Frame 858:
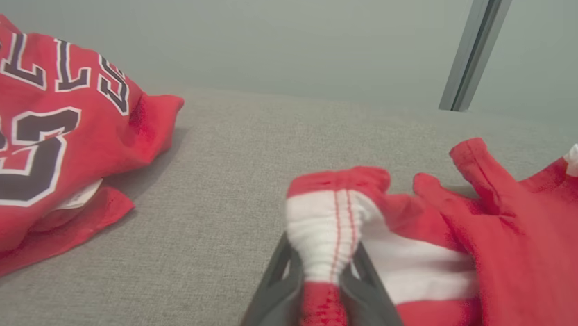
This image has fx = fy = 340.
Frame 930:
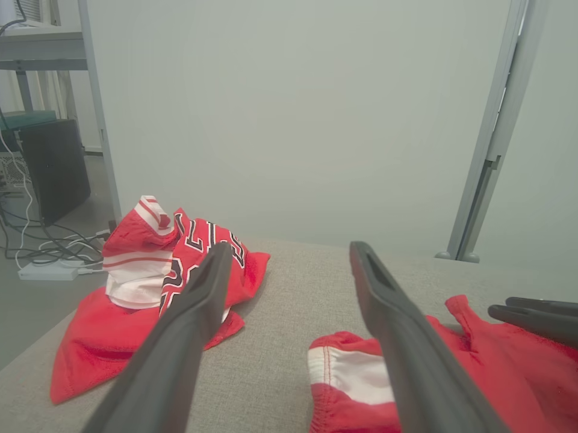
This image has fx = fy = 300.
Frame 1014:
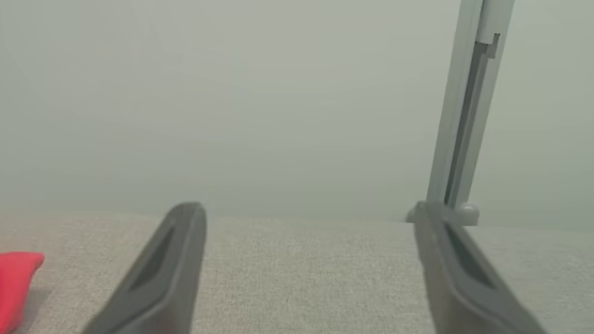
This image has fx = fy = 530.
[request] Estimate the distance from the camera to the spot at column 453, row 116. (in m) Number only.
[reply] 0.725
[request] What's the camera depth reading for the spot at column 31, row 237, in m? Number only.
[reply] 0.411
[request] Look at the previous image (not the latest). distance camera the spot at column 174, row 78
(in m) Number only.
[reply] 0.695
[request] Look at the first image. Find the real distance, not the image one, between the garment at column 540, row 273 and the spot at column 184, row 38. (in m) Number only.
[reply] 0.651
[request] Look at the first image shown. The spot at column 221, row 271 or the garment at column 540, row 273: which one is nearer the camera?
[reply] garment at column 540, row 273
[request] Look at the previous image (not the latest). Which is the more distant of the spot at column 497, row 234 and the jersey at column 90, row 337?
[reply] spot at column 497, row 234
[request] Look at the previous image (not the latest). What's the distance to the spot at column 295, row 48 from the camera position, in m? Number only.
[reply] 0.632
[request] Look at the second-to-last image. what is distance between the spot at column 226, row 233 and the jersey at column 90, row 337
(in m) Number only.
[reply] 0.161
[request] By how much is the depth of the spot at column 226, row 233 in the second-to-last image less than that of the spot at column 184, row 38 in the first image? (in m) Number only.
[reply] 0.294
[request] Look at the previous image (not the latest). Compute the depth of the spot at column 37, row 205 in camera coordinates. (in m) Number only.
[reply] 1.251
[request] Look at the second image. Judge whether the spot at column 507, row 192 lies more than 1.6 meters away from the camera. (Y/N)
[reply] N.
